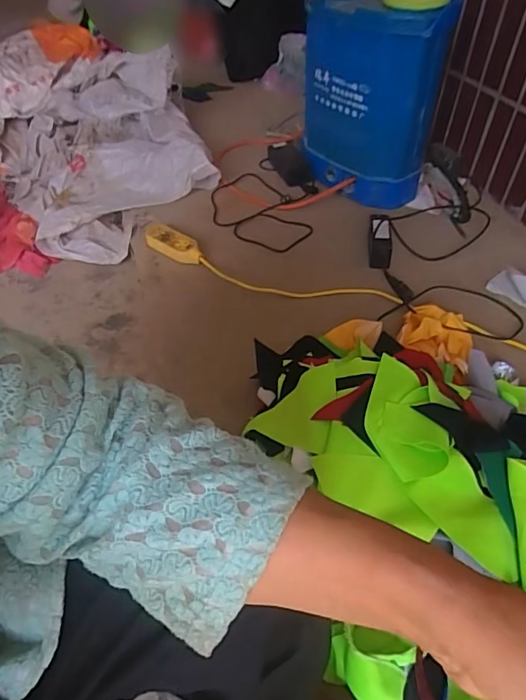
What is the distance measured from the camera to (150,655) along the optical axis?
0.958 feet

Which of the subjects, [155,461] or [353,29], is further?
[353,29]

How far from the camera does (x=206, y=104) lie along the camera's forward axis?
1529 mm

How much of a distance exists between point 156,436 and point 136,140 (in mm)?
1239

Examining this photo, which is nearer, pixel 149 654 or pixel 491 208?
pixel 149 654

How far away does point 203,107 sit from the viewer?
60.38 inches

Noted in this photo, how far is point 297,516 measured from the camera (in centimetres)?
23.4

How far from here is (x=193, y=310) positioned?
1050 millimetres

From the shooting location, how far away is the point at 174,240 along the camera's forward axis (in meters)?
1.101

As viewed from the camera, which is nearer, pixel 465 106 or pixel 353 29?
pixel 353 29

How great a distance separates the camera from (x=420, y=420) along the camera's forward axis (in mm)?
640

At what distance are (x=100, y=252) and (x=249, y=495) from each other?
1.115 m

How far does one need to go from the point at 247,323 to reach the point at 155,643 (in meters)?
0.745

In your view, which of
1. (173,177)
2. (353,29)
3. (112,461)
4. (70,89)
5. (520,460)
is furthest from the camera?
(70,89)

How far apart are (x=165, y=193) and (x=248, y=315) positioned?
0.458 m

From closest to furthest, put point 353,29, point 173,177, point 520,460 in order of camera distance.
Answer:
point 520,460
point 353,29
point 173,177

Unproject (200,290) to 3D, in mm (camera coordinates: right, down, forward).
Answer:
(-137, -131, 1055)

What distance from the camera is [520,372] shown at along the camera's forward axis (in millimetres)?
880

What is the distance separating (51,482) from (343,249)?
93.8 cm

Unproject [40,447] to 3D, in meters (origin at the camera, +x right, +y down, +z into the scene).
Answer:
(-0.107, 0.047, 0.236)

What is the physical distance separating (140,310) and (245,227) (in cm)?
31.6

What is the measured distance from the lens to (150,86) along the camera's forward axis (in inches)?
49.81

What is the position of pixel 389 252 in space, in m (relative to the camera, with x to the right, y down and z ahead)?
(0.269, -0.207, 1.027)
